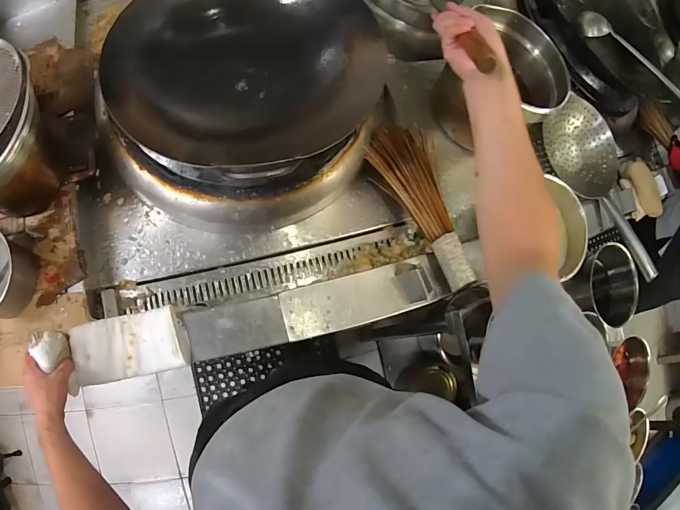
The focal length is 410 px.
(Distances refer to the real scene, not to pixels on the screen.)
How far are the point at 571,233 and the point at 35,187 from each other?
973 millimetres

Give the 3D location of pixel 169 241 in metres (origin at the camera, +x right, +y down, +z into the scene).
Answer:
(-0.298, -0.020, 0.671)

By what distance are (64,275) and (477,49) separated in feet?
2.19

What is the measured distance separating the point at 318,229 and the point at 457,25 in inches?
16.63

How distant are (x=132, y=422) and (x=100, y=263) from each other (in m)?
0.78

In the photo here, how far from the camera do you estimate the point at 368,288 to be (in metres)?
0.64

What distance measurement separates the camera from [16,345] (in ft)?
1.63

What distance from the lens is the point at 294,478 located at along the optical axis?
27.2cm

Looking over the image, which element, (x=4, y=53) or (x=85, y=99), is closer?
(x=4, y=53)

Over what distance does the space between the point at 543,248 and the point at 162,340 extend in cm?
51.1

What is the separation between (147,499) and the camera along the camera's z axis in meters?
1.11

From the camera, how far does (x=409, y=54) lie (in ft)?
2.62

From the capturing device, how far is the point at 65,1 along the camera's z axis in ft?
2.13

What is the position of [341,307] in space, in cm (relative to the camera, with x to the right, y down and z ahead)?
(0.4, 8.1, 63.1)

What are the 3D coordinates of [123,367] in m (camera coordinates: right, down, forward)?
(-0.311, 0.178, 0.530)

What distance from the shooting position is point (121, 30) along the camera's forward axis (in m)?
0.50

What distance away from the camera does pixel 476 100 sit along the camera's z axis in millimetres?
414

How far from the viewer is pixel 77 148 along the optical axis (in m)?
0.62

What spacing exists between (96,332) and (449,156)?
67.7 centimetres
